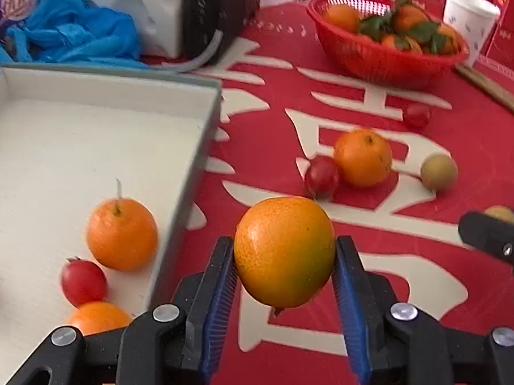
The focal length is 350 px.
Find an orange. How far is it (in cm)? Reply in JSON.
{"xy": [286, 237], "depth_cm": 10.0}
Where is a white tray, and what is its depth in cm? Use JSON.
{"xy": [9, 180], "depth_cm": 18.0}
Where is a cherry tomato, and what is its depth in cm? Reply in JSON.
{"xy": [82, 280], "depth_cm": 12.9}
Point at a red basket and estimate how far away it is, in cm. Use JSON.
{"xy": [368, 60], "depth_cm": 28.5}
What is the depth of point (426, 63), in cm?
26.5
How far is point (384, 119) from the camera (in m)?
0.276
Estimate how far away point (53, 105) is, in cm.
23.7
